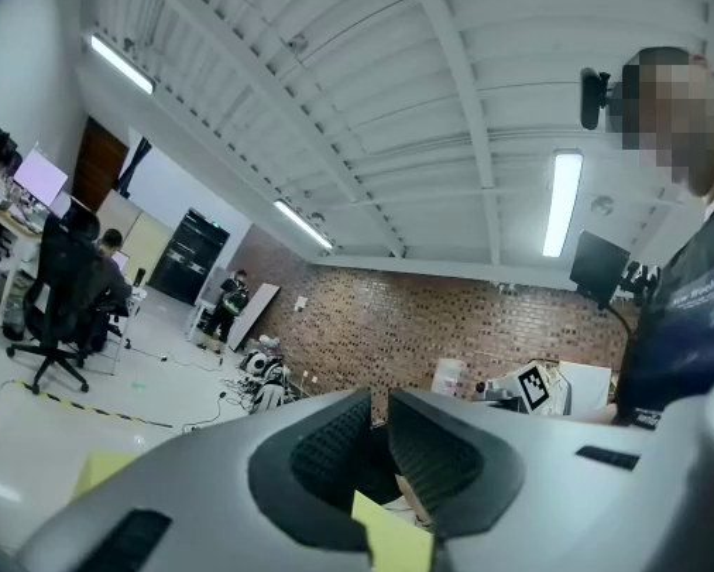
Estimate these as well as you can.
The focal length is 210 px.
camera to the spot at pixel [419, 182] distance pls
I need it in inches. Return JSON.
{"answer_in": 83.1}

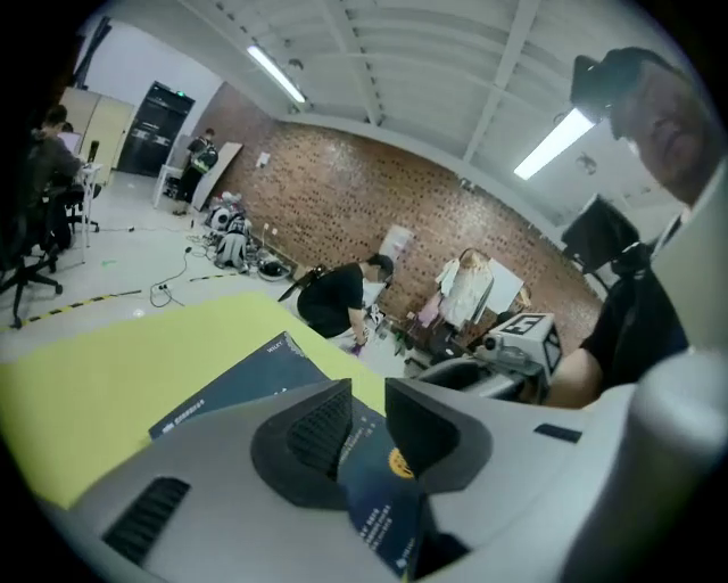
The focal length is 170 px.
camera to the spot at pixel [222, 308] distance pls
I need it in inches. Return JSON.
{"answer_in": 11.7}

